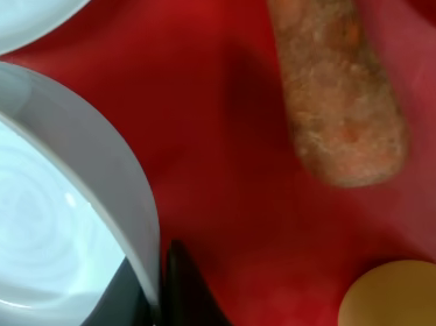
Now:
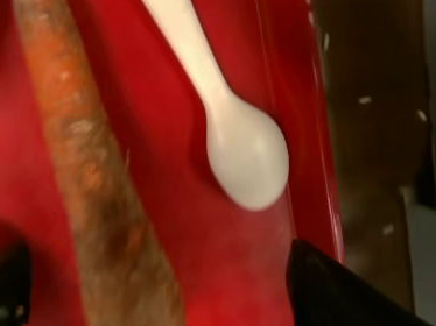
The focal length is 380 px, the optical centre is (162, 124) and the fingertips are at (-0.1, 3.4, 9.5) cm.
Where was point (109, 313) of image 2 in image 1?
[326, 104]
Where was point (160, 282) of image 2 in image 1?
[383, 80]
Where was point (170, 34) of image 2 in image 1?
out of view
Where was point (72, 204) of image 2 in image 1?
out of view
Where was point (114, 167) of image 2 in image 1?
out of view
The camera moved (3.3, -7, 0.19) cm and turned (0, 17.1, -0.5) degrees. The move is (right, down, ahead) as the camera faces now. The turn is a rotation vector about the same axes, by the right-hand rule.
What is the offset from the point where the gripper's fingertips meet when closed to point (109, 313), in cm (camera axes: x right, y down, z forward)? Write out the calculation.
Same point in image 1: (326, 104)
Lens distortion: small
Corrected for the turn = (326, 104) rotated by (0, -17.1, 0.5) degrees = (204, 106)
Parallax in y = 106 − 313 = -207 px
Pixels from centre = 106 − 124 = -18 px
Depth = (focal length × move down − pixels from centre × move ahead) / parallax = (380 × (-7) − (-18) × 0.19) / (-207) = (-2660 − (-3.42)) / (-207) = -2656.58 / (-207) = 12.8 cm
Right of the camera = (x − centre x) × depth / focal length = (109 − 162) × 12.8 / 380 = -1.8 cm
Down from the camera = (y − centre y) × depth / focal length = (313 − 124) × 12.8 / 380 = 6.4 cm
From the fingertips = (right, down, depth) − fingertips = (-1.8, 6.4, 12.8) − (-0.1, 3.4, 9.5) = (-1.7, 3.0, 3.3) cm
Between the fingers? no
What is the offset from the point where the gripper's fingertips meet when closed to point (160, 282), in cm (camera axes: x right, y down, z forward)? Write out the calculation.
Same point in image 1: (383, 80)
Lens distortion: small
Corrected for the turn = (383, 80) rotated by (0, -17.1, 0.5) degrees = (251, 86)
Parallax in y = 86 − 282 = -196 px
Pixels from centre = 86 − 124 = -38 px
Depth = (focal length × move down − pixels from centre × move ahead) / parallax = (380 × (-7) − (-38) × 0.19) / (-196) = (-2660 − (-7.22)) / (-196) = -2652.78 / (-196) = 13.5 cm
Right of the camera = (x − centre x) × depth / focal length = (160 − 162) × 13.5 / 380 = -0.1 cm
Down from the camera = (y − centre y) × depth / focal length = (282 − 124) × 13.5 / 380 = 5.6 cm
From the fingertips = (right, down, depth) − fingertips = (-0.1, 5.6, 13.5) − (-0.1, 3.4, 9.5) = (0.0, 2.2, 4.0) cm
Between the fingers? no
